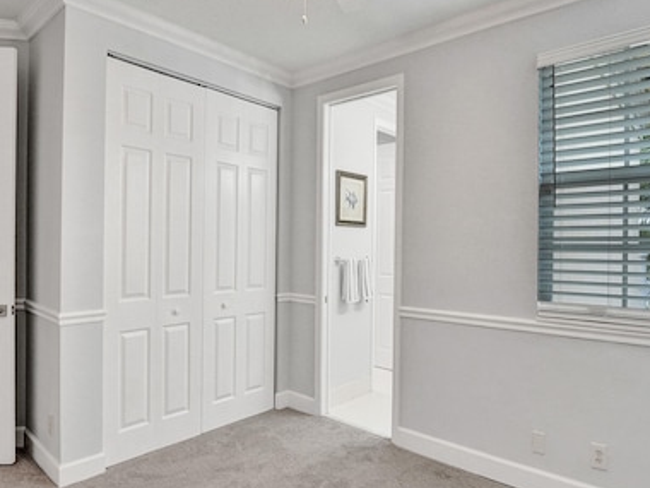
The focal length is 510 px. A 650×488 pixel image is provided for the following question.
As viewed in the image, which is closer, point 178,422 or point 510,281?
point 510,281

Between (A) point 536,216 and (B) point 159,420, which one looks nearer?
(A) point 536,216

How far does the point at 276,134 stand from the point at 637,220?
2481 mm

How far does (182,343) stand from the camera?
3.27m

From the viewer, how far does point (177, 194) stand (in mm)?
3218

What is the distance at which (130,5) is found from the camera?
2838mm

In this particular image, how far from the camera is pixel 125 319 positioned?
2.98 meters

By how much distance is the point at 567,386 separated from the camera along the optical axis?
248cm

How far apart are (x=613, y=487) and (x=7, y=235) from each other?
11.0 feet

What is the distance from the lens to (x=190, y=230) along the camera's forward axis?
330cm

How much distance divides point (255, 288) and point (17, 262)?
148 cm

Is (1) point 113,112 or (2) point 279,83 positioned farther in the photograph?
(2) point 279,83

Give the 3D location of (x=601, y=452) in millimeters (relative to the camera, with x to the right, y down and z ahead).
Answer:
(1295, 977, 2361)

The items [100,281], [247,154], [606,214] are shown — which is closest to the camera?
[606,214]

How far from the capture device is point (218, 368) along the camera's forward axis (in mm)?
3493

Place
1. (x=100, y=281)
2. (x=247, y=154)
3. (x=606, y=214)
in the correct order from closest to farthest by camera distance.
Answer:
(x=606, y=214) → (x=100, y=281) → (x=247, y=154)

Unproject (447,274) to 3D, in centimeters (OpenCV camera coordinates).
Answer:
(71, 18, 296)

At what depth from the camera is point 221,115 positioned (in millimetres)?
3462

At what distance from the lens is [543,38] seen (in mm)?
2601

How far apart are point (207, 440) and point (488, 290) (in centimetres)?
196

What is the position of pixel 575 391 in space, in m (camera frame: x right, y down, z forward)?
(1.22, 0.71, 2.46)

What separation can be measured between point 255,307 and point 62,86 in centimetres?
185

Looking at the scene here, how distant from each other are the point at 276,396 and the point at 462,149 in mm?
2259
